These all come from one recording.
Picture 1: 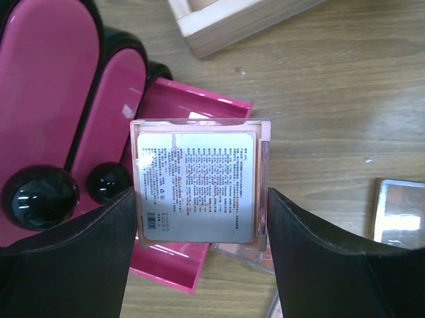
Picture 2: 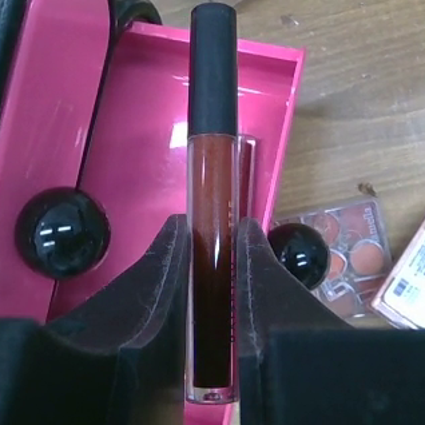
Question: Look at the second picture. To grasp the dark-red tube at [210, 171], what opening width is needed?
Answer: 0.5 inches

